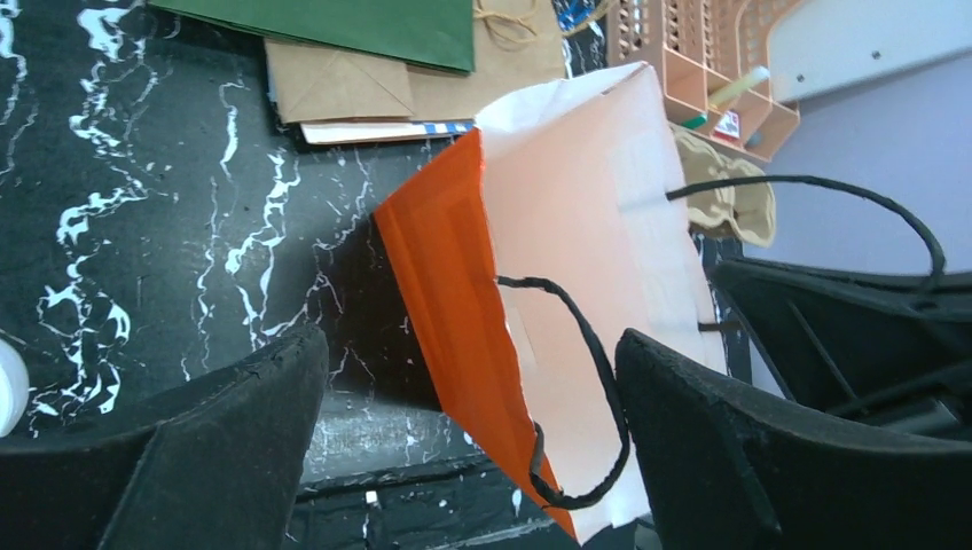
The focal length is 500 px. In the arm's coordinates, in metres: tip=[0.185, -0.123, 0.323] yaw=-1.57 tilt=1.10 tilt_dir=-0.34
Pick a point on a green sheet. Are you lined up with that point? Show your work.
Green sheet: at (416, 31)
Where the gripper would land, going straight down: (268, 339)
Offset right in the image ≈ 0.103 m
Offset up in the image ≈ 0.280 m
Image right, in the arm's axes = (cos(yaw), sin(yaw)) = (cos(-1.57), sin(-1.57)) = (0.001, -1.000)
Image up, in the arm's axes = (-sin(yaw), cos(yaw)) = (1.000, 0.001)
Move = offset right × image right + offset up × image up = 0.103 × (0.001, -1.000) + 0.280 × (1.000, 0.001) = (0.280, -0.103) m
Target = tip + move = (0.185, -0.123) + (0.280, -0.103) = (0.465, -0.226) m
Length of the move = √(0.280² + (-0.103)²) = 0.298 m
Lined up (within 0.02 m)? 0.298 ≥ 0.02, so no
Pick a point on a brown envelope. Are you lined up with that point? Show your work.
Brown envelope: at (338, 85)
Where the gripper would land, going straight down: (268, 339)
Offset right in the image ≈ 0.038 m
Offset up in the image ≈ 0.215 m
Image right, in the arm's axes = (cos(yaw), sin(yaw)) = (cos(-1.57), sin(-1.57)) = (0.001, -1.000)
Image up, in the arm's axes = (-sin(yaw), cos(yaw)) = (1.000, 0.001)
Move = offset right × image right + offset up × image up = 0.038 × (0.001, -1.000) + 0.215 × (1.000, 0.001) = (0.215, -0.038) m
Target = tip + move = (0.185, -0.123) + (0.215, -0.038) = (0.400, -0.161) m
Length of the move = √(0.215² + (-0.038)²) = 0.218 m
Lined up (within 0.02 m)? 0.218 ≥ 0.02, so no
